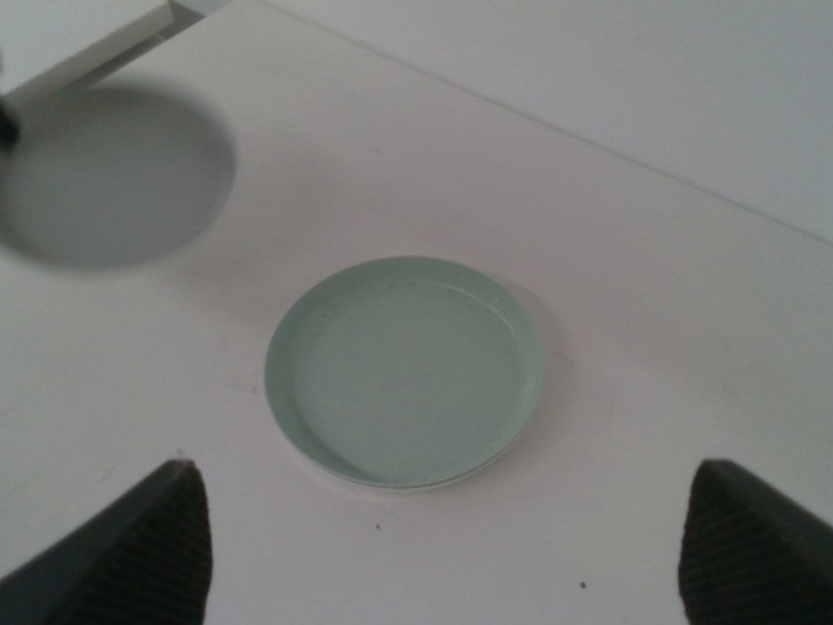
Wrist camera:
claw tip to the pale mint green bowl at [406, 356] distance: 429 mm
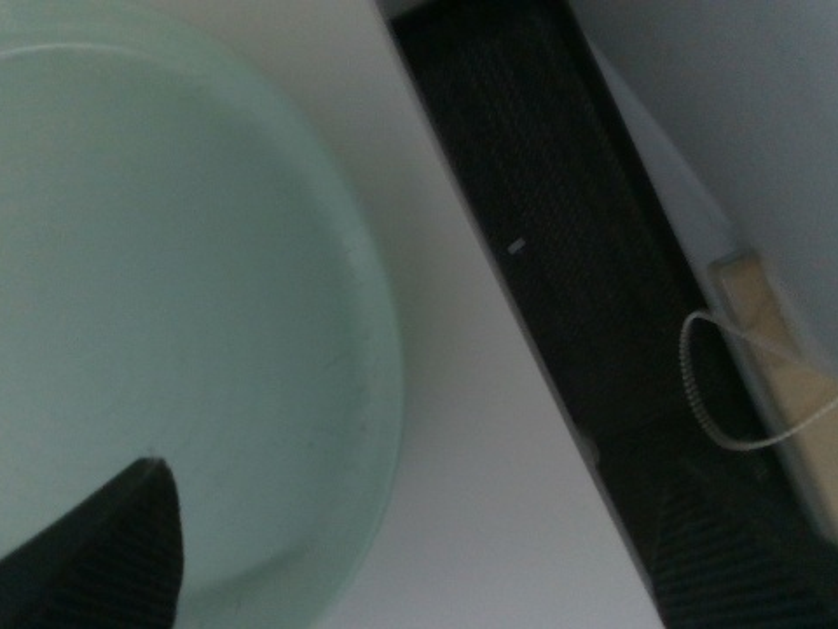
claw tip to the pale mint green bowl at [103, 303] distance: 139 mm
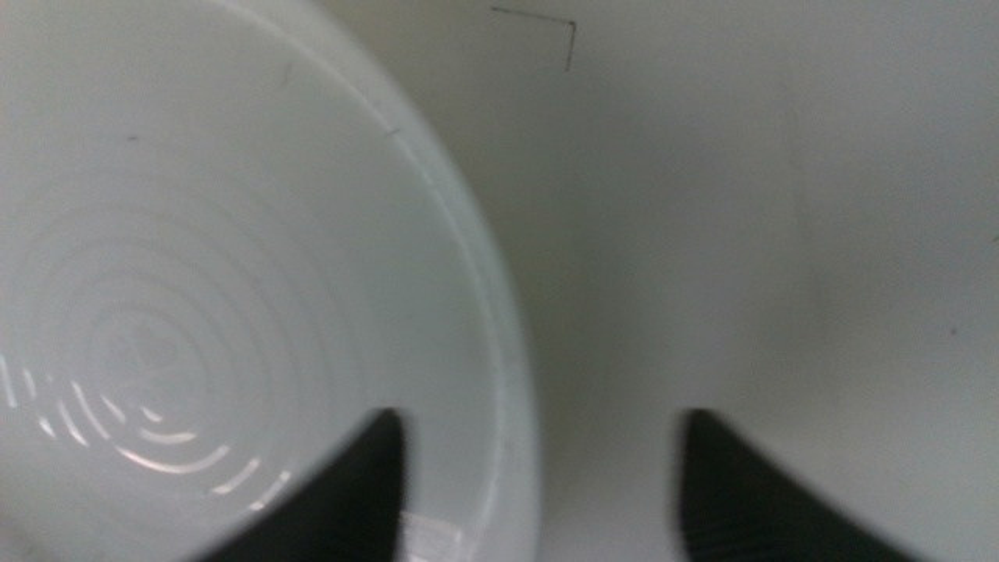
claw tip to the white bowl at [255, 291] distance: 73 mm
